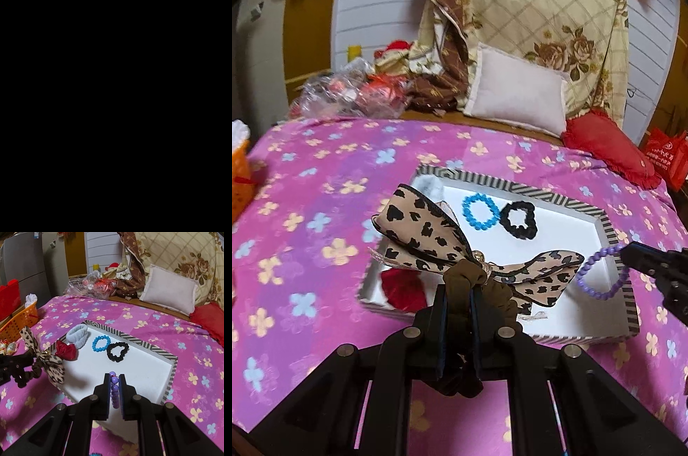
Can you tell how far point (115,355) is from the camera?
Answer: ~11.0 inches
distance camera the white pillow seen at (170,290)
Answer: ~23.2 inches
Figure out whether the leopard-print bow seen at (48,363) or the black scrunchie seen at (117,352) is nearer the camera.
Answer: The leopard-print bow
